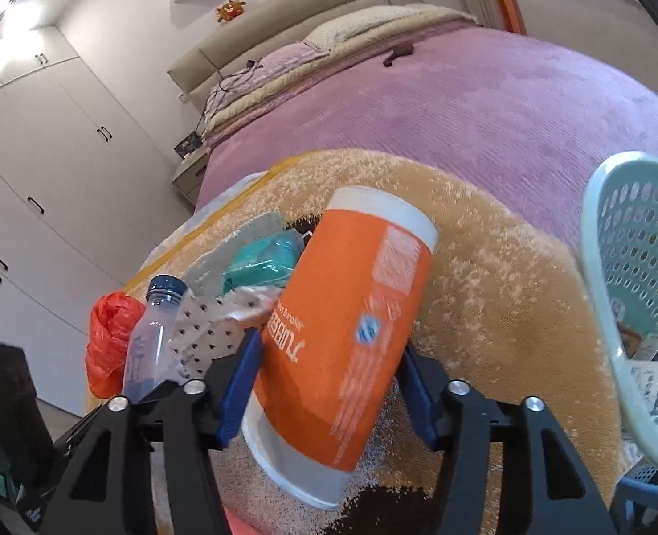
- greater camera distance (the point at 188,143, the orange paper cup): The point at 188,143
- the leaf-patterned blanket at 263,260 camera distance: Not in view
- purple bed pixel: 463,99
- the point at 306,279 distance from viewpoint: 10.7 centimeters
